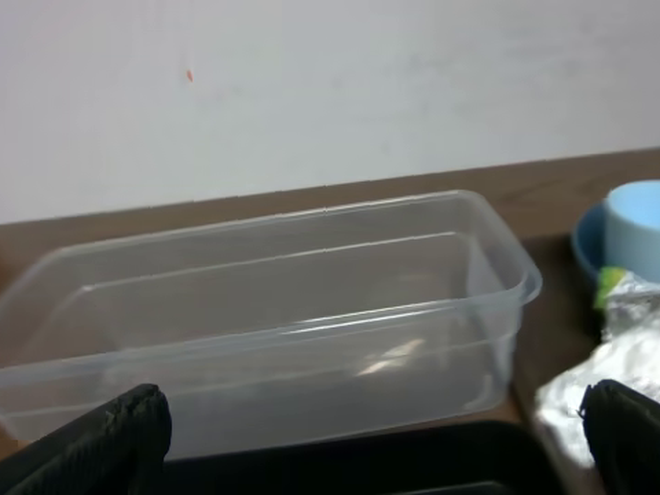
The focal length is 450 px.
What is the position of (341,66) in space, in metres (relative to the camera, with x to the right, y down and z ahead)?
(0.015, -0.215, 0.532)

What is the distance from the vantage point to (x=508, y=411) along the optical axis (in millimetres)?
265

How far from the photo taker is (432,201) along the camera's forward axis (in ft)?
0.965

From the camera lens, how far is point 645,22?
0.486 metres

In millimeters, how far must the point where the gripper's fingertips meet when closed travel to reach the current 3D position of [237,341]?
137

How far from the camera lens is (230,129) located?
577 millimetres

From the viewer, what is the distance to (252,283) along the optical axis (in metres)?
0.330

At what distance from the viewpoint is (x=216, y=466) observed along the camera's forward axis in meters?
0.232

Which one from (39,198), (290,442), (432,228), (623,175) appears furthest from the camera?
(39,198)

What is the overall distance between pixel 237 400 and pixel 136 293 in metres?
0.138

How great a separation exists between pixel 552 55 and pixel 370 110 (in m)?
0.228

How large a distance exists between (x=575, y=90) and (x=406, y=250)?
15.24 inches

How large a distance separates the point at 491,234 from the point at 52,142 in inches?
22.37

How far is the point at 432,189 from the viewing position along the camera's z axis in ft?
1.823

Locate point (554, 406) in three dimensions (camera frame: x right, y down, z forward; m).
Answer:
(0.130, 0.092, 0.246)

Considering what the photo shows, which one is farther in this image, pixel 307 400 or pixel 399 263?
pixel 399 263

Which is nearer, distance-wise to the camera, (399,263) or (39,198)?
(399,263)

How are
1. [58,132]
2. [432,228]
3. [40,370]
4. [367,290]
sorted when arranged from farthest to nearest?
[58,132] → [367,290] → [432,228] → [40,370]

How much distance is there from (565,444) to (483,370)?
6.0 centimetres

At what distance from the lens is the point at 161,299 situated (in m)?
0.339

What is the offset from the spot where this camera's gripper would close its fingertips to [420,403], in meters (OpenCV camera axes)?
(0.045, 0.058, 0.164)

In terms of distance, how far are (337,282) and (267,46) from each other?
336 mm

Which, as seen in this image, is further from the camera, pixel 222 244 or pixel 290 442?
pixel 222 244

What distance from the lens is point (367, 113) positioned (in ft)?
1.830

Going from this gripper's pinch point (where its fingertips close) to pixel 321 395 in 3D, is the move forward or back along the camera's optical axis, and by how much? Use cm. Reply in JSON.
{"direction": "forward", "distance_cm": 15.3}

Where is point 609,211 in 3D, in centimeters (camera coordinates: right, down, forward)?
(18.9, -2.5, 28.3)

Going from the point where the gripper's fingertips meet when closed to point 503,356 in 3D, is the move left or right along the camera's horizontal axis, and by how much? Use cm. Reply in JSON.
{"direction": "right", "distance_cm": 9.0}
